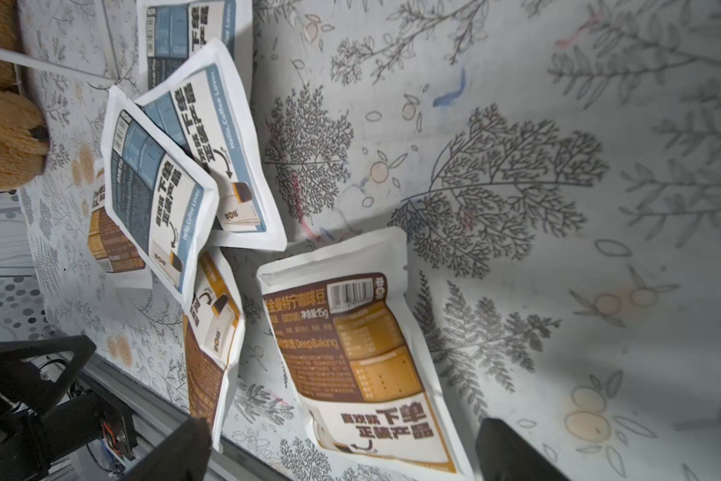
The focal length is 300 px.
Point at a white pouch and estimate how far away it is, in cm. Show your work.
Location: (357, 361)
Edges: (328, 246), (391, 468)
Span in pixels = sqrt((391 - 328)^2 + (468 - 246)^2) = 231 px
Actual span: about 10.9 cm
Depth = focal length * actual span / span in pixels = 300 * 10.9 / 231 = 14.2 cm
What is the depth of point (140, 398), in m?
0.36
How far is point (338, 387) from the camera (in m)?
0.14
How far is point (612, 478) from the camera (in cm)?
10.7
